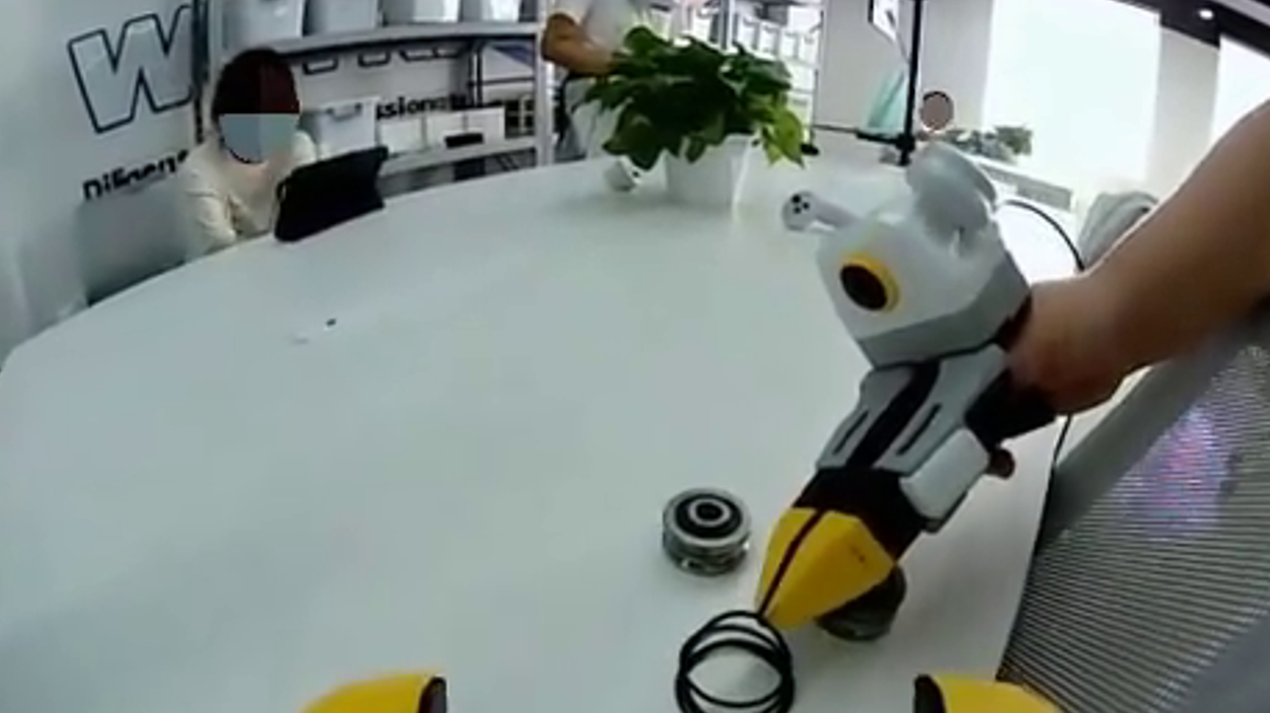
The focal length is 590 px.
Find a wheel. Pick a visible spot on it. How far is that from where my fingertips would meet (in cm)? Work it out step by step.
Where the fingertips would meet: pixel (719, 690), depth: about 11.6 cm
Wheel: pixel (708, 525), depth: about 26.7 cm
Forward = object depth - fingertip depth = 26.7 - 11.6 = 15.1 cm
Right of the fingertips: about -0.1 cm
Down from the fingertips: about -0.8 cm
Total distance = sqrt(forward^2 + right^2 + down^2) = sqrt(15.1^2 + (-0.1)^2 + (-0.8)^2) = 15.1 cm
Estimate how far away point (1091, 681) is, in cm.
20.2
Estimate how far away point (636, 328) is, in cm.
49.8
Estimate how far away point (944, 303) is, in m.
0.211
